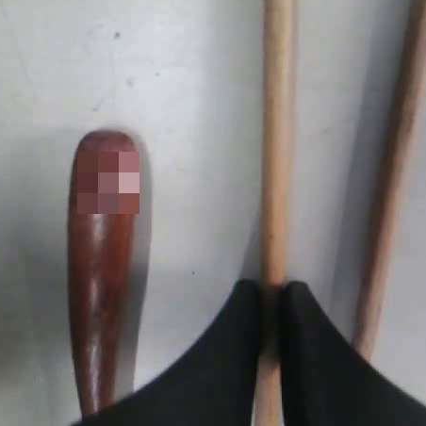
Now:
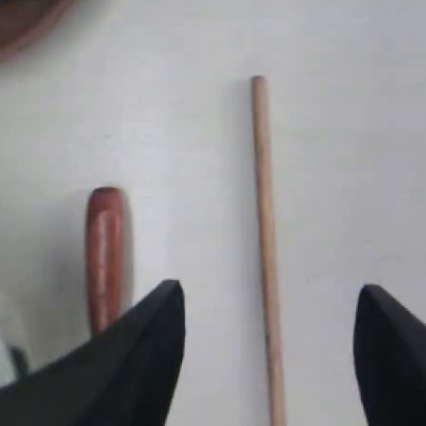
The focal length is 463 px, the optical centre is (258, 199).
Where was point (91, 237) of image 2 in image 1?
[79, 222]
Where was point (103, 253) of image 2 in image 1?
[97, 252]
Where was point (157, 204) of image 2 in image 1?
[200, 173]
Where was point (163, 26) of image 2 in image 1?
out of view
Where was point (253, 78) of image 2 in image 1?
out of view
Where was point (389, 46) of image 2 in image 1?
out of view
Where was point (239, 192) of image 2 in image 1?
[347, 179]
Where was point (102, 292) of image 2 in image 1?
[89, 313]
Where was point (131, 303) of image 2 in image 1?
[136, 319]
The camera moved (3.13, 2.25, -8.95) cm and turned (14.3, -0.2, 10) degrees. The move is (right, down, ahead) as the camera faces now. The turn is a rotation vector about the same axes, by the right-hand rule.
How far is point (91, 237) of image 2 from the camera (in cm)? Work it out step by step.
Same point in image 1: (79, 222)
Lens distortion: small
Without the rotation = (79, 222) rotated by (-14.3, 0.2, -10) degrees = (89, 374)
Shift in y = 374 - 237 = 137 px
Pixels from centre = 374 - 199 = 175 px
Depth = (focal length * move down - pixels from centre * move ahead) / shift = (463 * 2.25 - 175 * (-8.95)) / 137 = (1041.75 - (-1566.25)) / 137 = 2608 / 137 = 19.0 cm
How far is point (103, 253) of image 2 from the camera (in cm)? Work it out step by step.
Same point in image 1: (97, 252)
Lens distortion: small
Without the rotation = (97, 252) rotated by (-14.3, 0.2, -10) degrees = (110, 404)
Shift in y = 404 - 253 = 151 px
Pixels from centre = 404 - 199 = 205 px
Depth = (focal length * move down - pixels from centre * move ahead) / shift = (463 * 2.25 - 205 * (-8.95)) / 151 = (1041.75 - (-1834.75)) / 151 = 2876.5 / 151 = 19.0 cm
